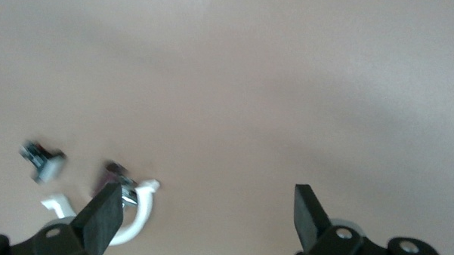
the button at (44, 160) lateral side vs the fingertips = left
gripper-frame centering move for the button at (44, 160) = left 0.28 metres and down 0.08 metres
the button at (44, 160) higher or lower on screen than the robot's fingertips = higher
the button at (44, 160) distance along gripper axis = 0.30 metres
